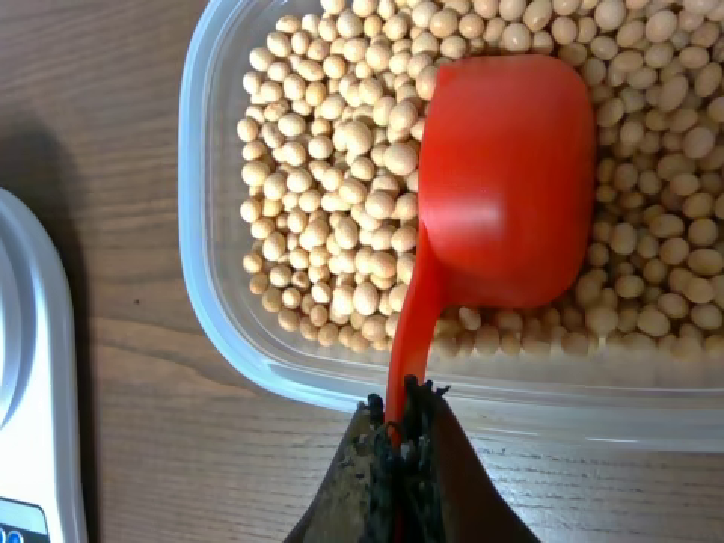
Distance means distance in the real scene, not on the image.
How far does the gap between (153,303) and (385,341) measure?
15.4 centimetres

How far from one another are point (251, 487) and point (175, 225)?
12.3 centimetres

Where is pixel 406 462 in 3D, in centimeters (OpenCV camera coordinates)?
(0.7, 2.9, 7.5)

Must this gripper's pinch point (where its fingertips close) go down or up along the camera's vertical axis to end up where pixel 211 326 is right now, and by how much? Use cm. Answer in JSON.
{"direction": "up", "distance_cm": 2.0}

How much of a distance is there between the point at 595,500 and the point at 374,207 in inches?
4.90

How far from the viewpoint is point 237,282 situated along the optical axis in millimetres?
137

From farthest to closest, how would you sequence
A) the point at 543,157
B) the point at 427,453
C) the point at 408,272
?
the point at 408,272 → the point at 543,157 → the point at 427,453

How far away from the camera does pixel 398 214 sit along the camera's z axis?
0.12 meters

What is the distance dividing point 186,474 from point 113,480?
0.05 m

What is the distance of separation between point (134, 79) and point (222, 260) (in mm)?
156

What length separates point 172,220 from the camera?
9.13 inches

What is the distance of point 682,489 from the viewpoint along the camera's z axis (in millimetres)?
148

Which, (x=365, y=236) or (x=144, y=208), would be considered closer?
(x=365, y=236)

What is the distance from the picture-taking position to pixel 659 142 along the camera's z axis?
0.344 feet

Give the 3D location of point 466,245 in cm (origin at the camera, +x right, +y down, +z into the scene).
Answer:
(2.2, -0.6, 10.2)

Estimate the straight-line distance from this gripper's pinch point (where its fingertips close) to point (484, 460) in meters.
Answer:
0.10

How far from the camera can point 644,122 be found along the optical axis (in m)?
0.10

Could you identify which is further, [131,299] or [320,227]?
[131,299]

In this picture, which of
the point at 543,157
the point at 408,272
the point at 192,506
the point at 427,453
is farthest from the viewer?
the point at 192,506

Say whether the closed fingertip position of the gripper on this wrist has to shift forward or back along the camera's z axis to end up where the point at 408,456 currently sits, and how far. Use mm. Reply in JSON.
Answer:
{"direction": "back", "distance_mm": 19}

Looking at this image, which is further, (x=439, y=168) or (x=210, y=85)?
(x=210, y=85)

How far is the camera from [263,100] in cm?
14.0

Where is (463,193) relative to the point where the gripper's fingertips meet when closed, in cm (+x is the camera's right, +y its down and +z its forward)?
(1.6, -5.0, 0.5)

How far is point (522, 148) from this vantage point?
97 mm

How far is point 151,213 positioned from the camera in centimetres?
23.8

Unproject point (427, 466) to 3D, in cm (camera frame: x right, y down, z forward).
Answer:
(0.9, 2.7, 6.8)

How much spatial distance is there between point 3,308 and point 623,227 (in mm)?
253
